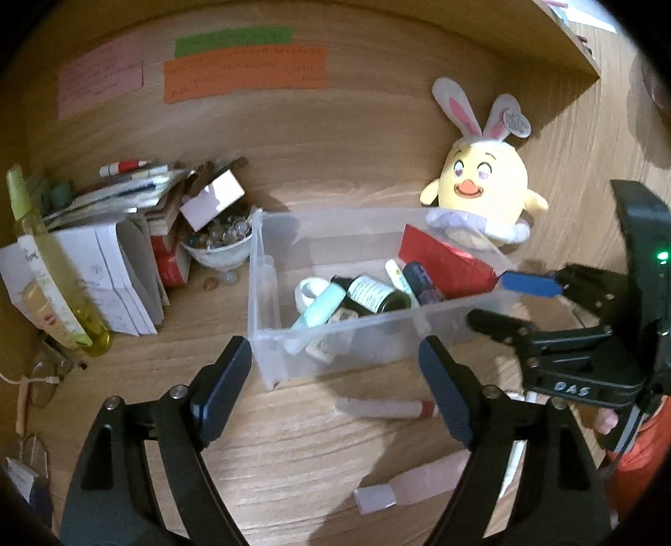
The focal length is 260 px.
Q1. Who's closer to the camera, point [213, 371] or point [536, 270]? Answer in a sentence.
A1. Point [213, 371] is closer to the camera.

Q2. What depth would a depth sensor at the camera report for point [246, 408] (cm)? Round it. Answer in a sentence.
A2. Point [246, 408] sits about 18cm away.

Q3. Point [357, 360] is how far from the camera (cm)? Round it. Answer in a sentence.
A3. It's about 21cm away.

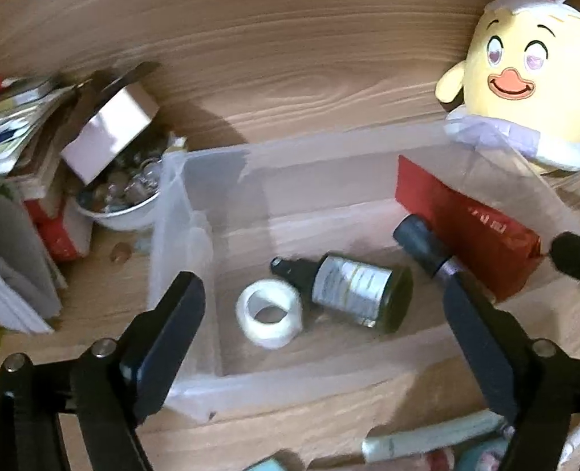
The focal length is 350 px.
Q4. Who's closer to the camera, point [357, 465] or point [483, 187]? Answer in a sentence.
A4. Point [357, 465] is closer to the camera.

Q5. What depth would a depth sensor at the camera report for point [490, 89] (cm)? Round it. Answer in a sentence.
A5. Point [490, 89] sits about 26cm away.

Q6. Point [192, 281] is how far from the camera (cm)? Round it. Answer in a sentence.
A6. It's about 11cm away.

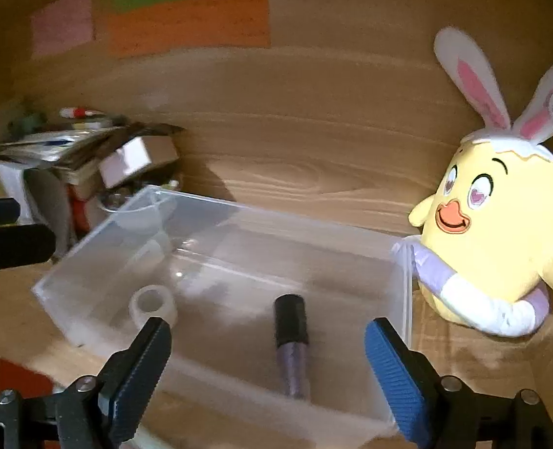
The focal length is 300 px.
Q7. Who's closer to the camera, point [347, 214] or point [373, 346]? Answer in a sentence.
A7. Point [373, 346] is closer to the camera.

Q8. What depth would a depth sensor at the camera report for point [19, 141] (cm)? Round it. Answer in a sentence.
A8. Point [19, 141] sits about 28cm away.

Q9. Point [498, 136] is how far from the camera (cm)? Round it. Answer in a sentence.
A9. It's about 20cm away.

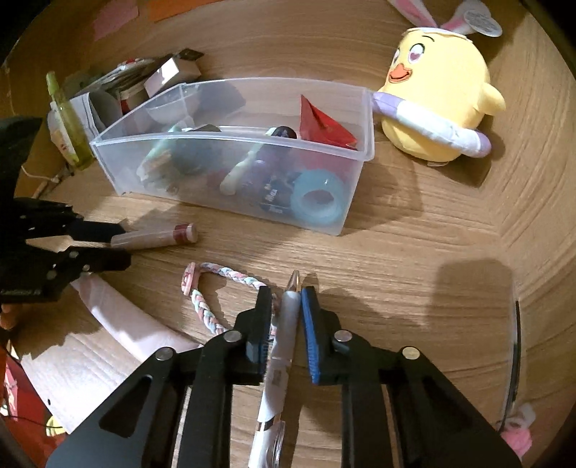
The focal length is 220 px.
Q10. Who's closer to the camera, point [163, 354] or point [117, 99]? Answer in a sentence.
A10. Point [163, 354] is closer to the camera.

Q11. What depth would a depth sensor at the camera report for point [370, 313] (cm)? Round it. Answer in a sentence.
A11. Point [370, 313] sits about 13cm away.

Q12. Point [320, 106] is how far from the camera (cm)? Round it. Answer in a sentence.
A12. It's about 22cm away.

